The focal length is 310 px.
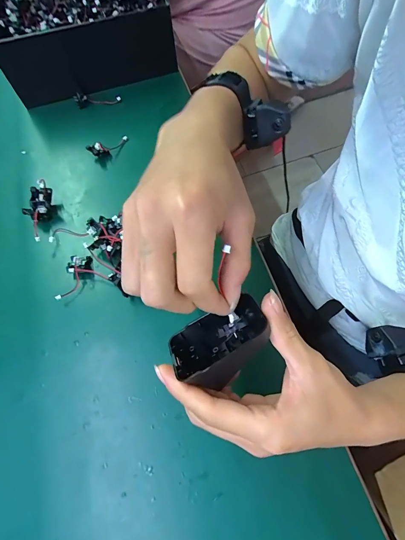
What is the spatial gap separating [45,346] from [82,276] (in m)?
0.08

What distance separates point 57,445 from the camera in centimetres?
26.0

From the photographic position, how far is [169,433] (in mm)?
262

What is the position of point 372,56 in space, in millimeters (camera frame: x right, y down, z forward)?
(130, -162, 229)

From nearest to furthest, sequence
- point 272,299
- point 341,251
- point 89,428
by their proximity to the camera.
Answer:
point 272,299 → point 89,428 → point 341,251

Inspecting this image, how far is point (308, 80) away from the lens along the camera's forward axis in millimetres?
292

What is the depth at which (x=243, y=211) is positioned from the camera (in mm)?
189

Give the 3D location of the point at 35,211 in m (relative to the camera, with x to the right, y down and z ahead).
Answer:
(-0.189, -0.067, 0.351)

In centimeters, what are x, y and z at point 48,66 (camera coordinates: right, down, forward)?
(-20.5, -27.1, 41.2)

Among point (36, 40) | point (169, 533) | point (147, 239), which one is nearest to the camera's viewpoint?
point (147, 239)

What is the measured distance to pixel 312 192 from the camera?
417mm

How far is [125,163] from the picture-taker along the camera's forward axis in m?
0.41

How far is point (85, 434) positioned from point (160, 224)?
20.7cm

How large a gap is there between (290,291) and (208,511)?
23.8 cm

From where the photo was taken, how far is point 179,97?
1.439ft

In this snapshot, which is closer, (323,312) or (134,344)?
(134,344)

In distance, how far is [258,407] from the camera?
0.20 m

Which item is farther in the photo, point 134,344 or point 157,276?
point 134,344

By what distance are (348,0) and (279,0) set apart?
0.08 metres

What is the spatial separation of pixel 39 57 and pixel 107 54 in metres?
0.09

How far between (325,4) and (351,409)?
296mm

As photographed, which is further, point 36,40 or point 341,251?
point 36,40

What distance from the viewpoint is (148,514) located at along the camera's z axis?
240 millimetres
